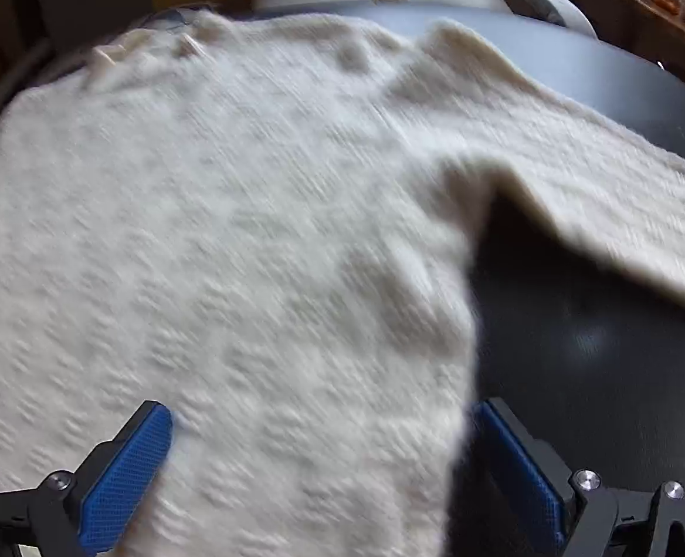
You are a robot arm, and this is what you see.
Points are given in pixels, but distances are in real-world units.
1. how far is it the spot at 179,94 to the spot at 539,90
0.245 metres
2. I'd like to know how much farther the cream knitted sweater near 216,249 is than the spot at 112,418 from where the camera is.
0.034 metres
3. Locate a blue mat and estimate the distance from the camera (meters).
This photo doesn't show any blue mat.
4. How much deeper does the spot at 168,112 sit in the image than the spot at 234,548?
0.114 metres
